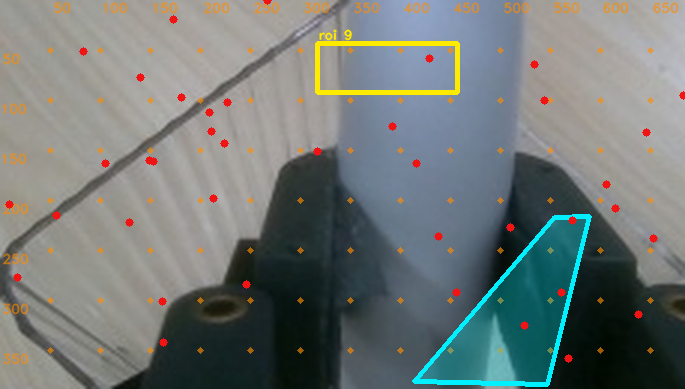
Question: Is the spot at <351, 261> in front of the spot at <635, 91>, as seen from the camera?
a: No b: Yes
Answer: b

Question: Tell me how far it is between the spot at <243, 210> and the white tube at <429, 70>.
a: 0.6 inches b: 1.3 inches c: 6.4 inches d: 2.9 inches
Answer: c

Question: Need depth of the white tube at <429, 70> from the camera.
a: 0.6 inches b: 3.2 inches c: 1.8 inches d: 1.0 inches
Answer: b

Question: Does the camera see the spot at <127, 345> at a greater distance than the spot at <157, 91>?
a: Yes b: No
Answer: b

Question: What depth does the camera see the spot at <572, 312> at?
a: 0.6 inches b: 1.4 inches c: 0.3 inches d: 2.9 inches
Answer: d

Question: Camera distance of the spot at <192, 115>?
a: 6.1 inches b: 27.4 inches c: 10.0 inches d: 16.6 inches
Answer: c

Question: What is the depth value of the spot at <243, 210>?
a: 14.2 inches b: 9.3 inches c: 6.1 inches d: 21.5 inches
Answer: b

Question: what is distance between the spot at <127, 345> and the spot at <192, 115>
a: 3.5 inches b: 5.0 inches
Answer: a

